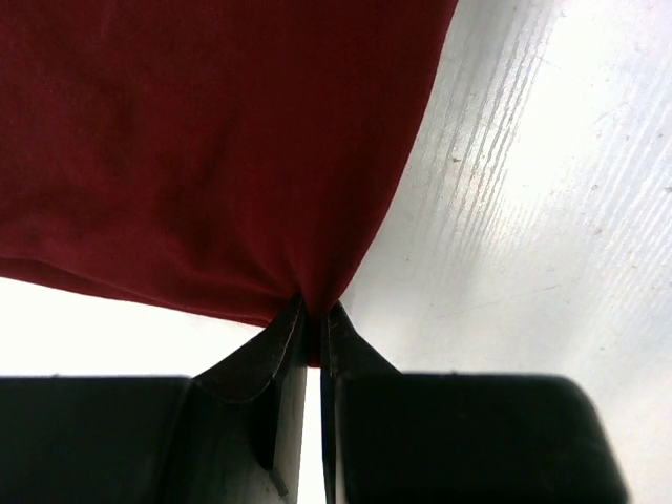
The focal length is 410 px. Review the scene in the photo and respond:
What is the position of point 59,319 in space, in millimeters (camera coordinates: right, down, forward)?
(-127, 28, 189)

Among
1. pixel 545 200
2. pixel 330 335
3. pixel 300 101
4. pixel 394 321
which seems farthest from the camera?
pixel 394 321

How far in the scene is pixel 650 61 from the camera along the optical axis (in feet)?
0.404

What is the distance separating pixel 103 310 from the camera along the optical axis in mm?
185

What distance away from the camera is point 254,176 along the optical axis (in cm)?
13.5

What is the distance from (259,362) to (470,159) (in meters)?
0.101

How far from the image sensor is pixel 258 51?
12.0 cm

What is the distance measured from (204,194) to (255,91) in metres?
0.040

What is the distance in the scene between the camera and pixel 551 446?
0.030 meters

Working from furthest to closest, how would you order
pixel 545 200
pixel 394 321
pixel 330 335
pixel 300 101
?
pixel 394 321, pixel 545 200, pixel 300 101, pixel 330 335

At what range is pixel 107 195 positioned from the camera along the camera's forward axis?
14.2cm

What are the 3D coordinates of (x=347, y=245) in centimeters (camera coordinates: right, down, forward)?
(0.5, -0.4, 13.7)

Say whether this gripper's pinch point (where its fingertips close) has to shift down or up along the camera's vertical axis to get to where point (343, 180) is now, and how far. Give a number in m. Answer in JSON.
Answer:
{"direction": "up", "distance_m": 0.042}

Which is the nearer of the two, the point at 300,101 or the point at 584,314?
the point at 300,101

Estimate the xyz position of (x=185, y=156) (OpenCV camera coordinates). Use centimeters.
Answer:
(-4.9, -3.4, 13.7)

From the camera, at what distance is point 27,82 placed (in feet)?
0.419

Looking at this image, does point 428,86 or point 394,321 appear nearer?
point 428,86

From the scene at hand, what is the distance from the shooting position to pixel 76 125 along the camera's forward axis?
132 mm

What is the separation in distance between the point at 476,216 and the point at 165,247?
0.114 m

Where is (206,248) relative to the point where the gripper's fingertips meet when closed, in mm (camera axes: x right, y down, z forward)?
(-40, -21, 1)

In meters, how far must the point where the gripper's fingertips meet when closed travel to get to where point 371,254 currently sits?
0.030

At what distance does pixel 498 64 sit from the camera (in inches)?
5.00

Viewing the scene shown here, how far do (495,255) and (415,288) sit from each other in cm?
3.3

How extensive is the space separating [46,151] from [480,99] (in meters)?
0.145

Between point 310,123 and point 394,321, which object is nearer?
point 310,123

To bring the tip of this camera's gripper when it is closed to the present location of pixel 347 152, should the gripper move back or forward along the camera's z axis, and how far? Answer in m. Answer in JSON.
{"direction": "back", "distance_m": 0.022}

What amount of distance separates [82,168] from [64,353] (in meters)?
0.107
